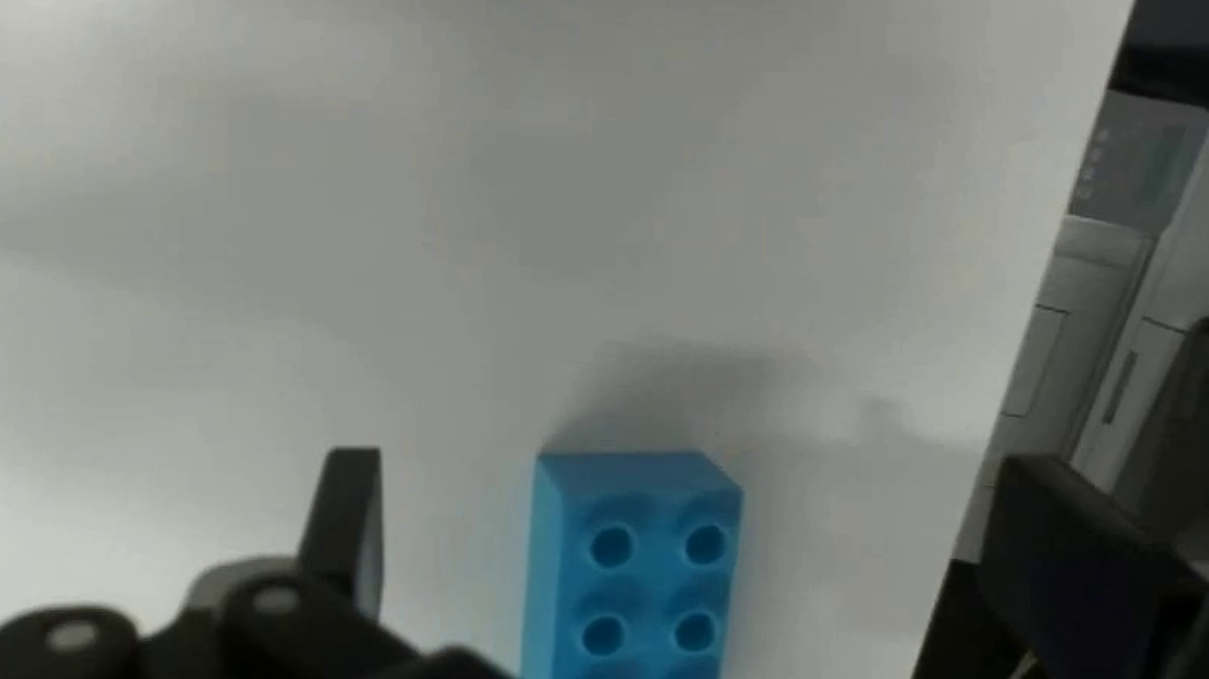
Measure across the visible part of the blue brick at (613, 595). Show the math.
Actual span ≈ 3.4 cm
Endpoints: (526, 589), (729, 603)
Span in pixels = √((729 - 526)² + (603 - 589)²) = 203 px
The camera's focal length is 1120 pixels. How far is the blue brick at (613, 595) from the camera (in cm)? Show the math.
Depth = focal length · actual span / span in pixels = 1120 · 3.4 / 203 = 18.8 cm
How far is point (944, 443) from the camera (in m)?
0.21
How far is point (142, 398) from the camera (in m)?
0.18
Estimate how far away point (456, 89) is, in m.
0.17
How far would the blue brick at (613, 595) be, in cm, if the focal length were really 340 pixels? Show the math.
Depth = focal length · actual span / span in pixels = 340 · 3.4 / 203 = 5.7 cm
